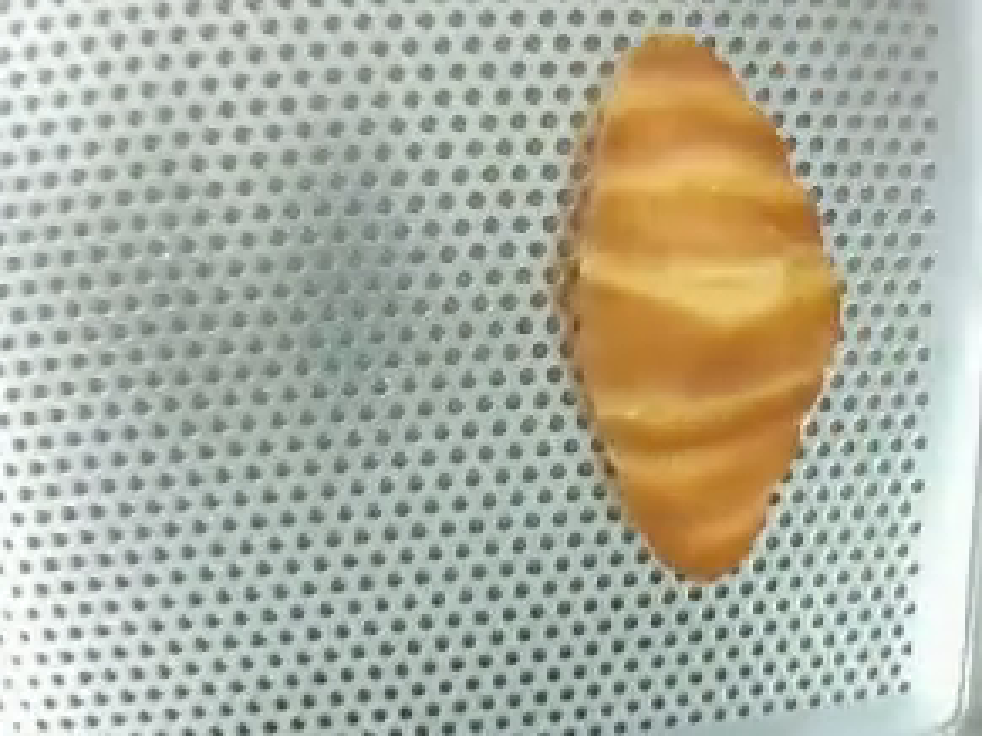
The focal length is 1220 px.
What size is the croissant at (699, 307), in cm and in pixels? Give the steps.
Real span: about 12.7 cm
Opposite edges: (617, 61), (769, 516)
Apparent span = sqrt((769 - 617)^2 + (516 - 61)^2) = 480 px
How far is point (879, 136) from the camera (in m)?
0.340
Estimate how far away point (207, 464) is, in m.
0.320
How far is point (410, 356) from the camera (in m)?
0.326
